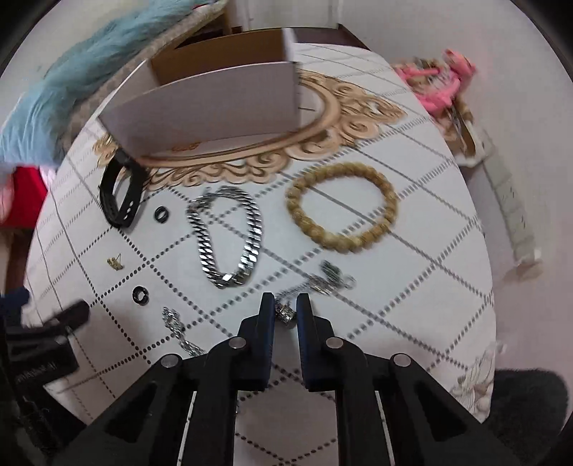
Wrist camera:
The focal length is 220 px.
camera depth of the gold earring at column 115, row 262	0.141m
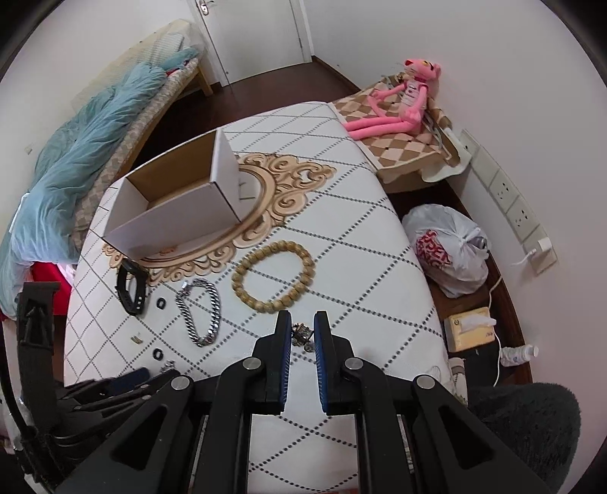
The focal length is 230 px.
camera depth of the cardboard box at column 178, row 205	0.217m
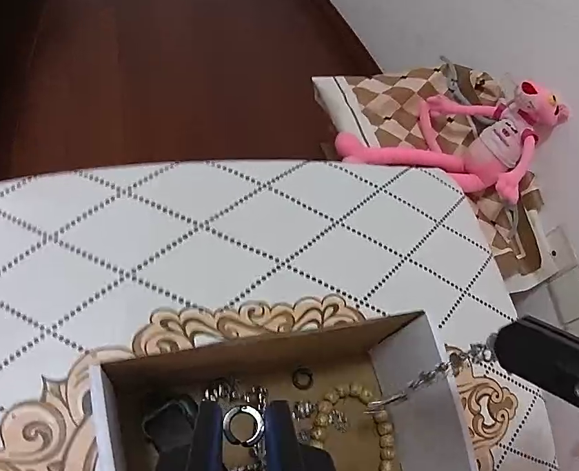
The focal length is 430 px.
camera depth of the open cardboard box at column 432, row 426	0.220m
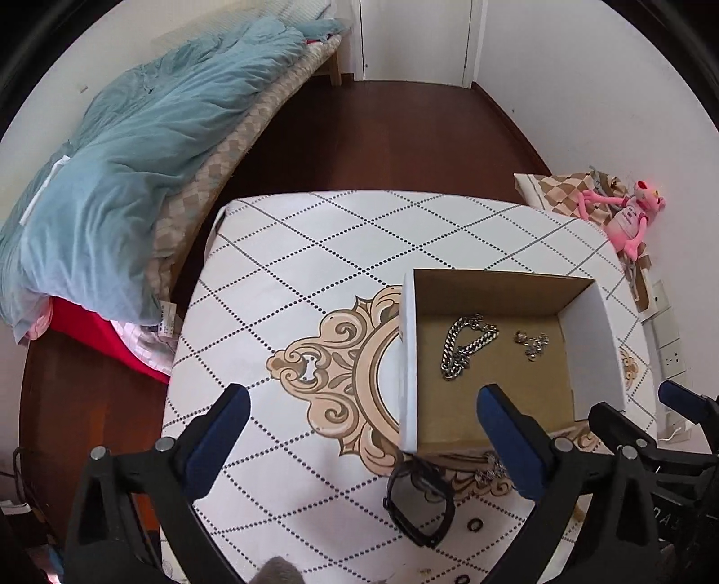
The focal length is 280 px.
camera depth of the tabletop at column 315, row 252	0.287m
